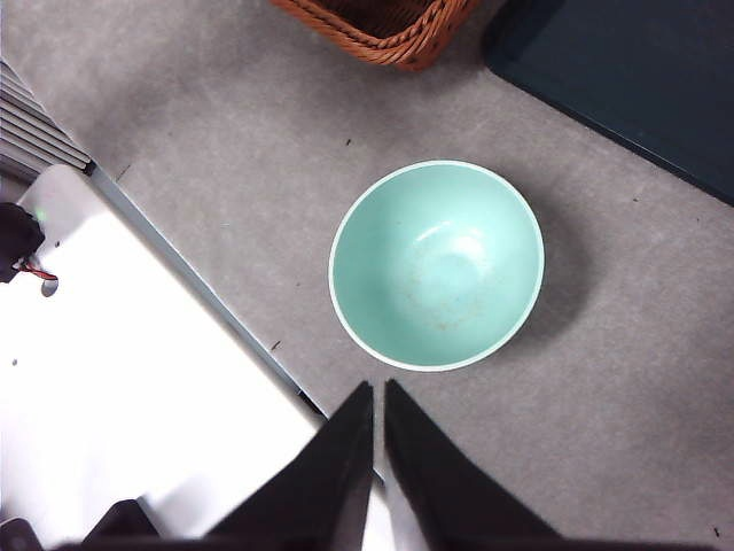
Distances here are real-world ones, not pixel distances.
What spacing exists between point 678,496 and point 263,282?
0.932 ft

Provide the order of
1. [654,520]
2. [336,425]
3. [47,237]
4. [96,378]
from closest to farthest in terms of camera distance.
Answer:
[336,425]
[654,520]
[96,378]
[47,237]

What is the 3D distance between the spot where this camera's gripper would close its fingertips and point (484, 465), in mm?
204

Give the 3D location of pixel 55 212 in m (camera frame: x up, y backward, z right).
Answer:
(0.055, -0.465, -0.287)

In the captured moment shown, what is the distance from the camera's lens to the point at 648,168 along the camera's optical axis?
1.018ft

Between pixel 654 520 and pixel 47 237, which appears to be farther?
pixel 47 237

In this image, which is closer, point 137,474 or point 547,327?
point 547,327

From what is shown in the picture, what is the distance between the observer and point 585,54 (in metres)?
0.337

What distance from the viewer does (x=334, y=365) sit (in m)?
0.346

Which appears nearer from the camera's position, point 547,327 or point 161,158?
point 547,327

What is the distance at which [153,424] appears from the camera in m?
0.375

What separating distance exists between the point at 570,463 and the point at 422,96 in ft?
0.848

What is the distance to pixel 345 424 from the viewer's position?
98 mm

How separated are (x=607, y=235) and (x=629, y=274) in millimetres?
26

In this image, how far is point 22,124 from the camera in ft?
4.628

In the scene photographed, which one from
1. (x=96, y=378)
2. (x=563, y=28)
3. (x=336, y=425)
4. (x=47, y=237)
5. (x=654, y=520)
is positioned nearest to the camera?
(x=336, y=425)

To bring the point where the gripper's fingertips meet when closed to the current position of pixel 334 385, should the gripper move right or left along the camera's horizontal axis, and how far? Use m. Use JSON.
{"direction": "left", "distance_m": 0.029}

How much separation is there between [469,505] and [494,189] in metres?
0.235

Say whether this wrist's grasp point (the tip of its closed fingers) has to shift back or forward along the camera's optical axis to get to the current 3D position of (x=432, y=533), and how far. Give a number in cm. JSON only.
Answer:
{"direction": "back", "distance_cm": 5.6}

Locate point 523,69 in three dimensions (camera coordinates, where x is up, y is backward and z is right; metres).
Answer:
(0.137, -0.348, 0.098)

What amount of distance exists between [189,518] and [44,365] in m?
0.187

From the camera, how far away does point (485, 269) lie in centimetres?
32.2

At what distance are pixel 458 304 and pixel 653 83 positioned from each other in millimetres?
180

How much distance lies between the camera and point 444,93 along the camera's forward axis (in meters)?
0.369

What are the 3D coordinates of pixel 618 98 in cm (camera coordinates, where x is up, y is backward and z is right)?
(10.9, -32.2, 15.0)

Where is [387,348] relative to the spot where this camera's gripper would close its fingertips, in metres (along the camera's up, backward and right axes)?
(-0.013, -0.170, 0.005)

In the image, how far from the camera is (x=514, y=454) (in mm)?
296
